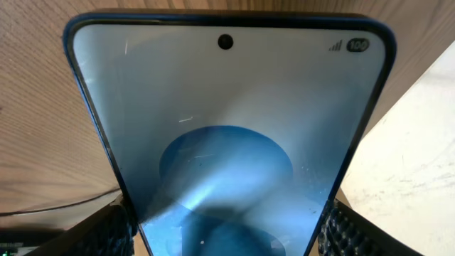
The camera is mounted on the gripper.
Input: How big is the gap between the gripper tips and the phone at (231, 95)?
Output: 5.3 centimetres
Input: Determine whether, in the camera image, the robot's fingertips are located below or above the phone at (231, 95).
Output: below
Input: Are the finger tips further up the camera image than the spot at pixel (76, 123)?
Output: no
